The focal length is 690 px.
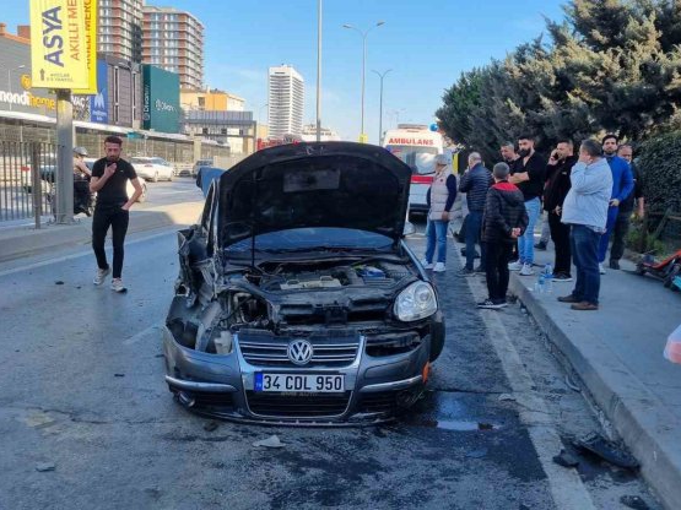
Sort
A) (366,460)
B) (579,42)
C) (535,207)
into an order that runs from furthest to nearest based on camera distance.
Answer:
(579,42) > (535,207) > (366,460)

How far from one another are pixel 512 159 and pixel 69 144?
8.63 metres

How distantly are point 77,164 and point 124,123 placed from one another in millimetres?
66425

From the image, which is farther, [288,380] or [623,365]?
[623,365]

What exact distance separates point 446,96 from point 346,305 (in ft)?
135

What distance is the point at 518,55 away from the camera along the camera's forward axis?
2553 centimetres

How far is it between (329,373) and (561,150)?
625 centimetres

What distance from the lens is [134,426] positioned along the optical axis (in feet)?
14.0

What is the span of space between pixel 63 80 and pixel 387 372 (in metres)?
12.7

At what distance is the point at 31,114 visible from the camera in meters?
50.5

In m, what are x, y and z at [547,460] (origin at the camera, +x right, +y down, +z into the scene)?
(1.18, 1.17, 3.94)

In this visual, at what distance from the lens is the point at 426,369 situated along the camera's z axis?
4418 millimetres

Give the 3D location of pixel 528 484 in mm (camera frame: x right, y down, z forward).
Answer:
(981, 1203, 3623)

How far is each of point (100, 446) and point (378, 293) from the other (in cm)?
188

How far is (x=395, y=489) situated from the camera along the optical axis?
139 inches

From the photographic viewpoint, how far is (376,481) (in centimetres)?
361

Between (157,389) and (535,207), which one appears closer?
(157,389)

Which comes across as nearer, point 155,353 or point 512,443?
point 512,443

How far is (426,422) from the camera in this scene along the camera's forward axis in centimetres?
450

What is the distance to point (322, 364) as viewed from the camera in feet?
13.4

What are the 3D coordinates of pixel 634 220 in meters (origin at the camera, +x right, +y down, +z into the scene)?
(5.82, -0.69, 13.74)

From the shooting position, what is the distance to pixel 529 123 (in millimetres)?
21706

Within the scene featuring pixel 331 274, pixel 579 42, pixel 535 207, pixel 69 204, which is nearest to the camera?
pixel 331 274
